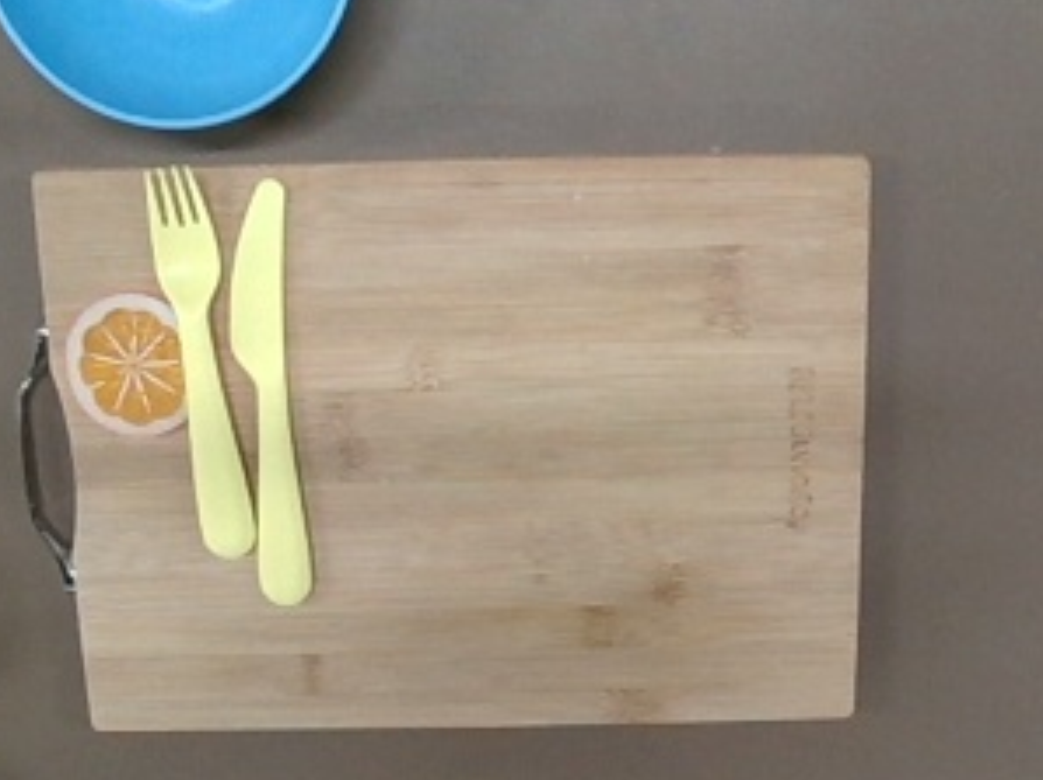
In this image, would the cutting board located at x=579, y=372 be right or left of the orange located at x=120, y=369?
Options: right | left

right

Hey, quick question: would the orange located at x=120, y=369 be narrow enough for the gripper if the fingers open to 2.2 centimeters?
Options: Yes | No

No

